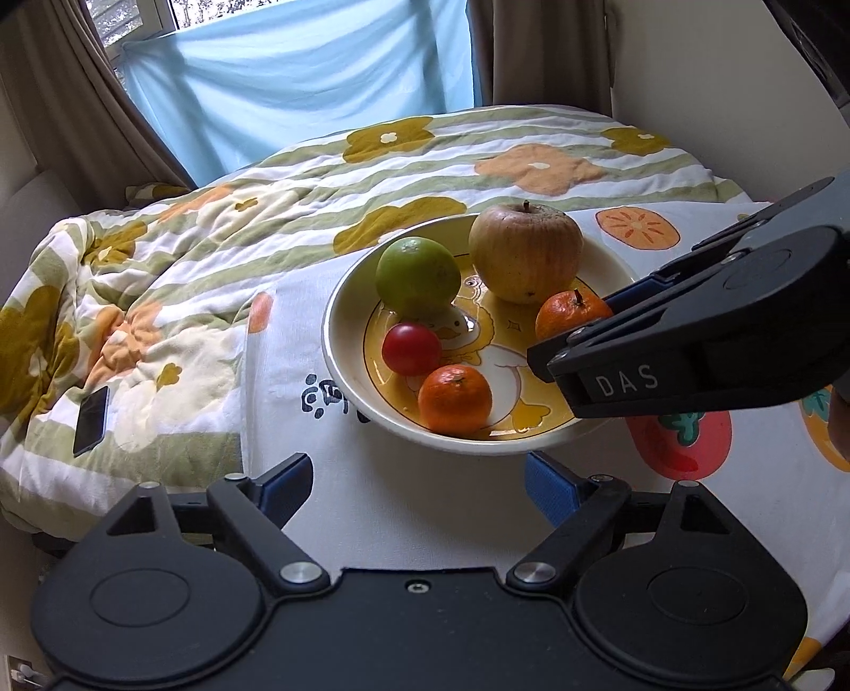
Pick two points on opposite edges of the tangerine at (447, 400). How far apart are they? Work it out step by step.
Physical span ≈ 3.6 cm
Edge pixels: (418, 400), (492, 400)
Apparent span = 492 - 418 = 74 px
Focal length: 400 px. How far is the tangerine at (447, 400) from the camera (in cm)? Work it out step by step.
Distance from the camera = focal length × physical span / apparent span = 400 × 3.6 / 74 = 19.5 cm
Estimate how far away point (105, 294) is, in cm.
69.5
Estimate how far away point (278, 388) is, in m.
0.24
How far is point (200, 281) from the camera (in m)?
0.72
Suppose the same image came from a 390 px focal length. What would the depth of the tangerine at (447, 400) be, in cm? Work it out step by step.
Distance from the camera = focal length × physical span / apparent span = 390 × 3.6 / 74 = 19.0 cm
